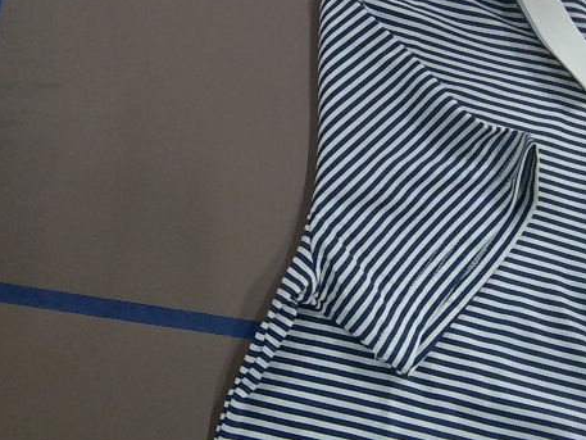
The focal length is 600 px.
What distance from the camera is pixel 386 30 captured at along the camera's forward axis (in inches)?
14.88

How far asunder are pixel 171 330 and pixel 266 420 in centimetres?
6.7

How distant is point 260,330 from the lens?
31.7 centimetres

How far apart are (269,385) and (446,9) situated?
0.27m

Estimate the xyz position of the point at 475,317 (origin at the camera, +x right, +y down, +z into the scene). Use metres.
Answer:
(0.103, 0.055, 0.335)

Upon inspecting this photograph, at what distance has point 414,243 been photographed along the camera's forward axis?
1.131 feet

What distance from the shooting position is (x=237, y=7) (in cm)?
37.6

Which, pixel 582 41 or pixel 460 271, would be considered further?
pixel 582 41

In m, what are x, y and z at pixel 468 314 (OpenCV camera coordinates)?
(0.099, 0.054, 0.335)

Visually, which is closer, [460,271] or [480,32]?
[460,271]

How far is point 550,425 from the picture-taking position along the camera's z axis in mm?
323

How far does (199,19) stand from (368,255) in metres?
0.18

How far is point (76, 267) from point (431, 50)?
0.26 metres

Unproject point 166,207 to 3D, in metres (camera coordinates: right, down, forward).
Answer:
(-0.070, -0.007, 0.333)

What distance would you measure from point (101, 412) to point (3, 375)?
0.05 metres

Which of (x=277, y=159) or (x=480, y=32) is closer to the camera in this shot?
(x=277, y=159)

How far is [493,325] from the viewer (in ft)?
1.10

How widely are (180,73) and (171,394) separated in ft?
0.60

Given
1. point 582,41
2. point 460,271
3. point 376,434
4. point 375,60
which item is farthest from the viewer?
point 582,41

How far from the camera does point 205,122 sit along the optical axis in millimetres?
350

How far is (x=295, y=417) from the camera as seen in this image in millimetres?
309

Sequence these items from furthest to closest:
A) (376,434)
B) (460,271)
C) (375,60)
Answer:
(375,60) > (460,271) > (376,434)

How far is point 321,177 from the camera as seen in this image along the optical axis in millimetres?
346
